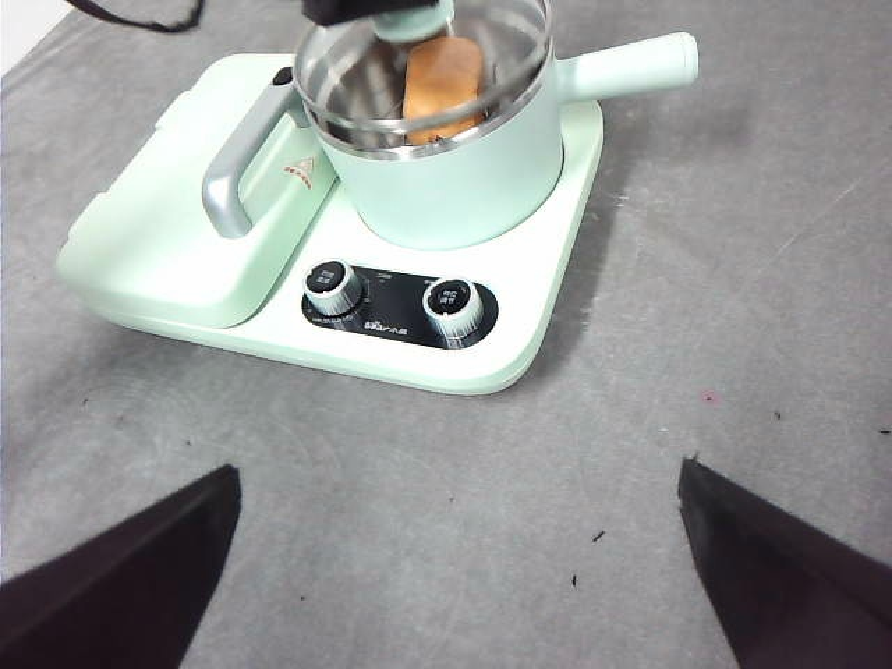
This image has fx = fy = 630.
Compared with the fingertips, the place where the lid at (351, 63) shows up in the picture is higher.
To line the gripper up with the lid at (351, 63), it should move 2.6 in to the left and 3.4 in up.
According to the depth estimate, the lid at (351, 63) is 15.7 in from the camera.
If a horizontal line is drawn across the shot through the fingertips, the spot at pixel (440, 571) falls below it.
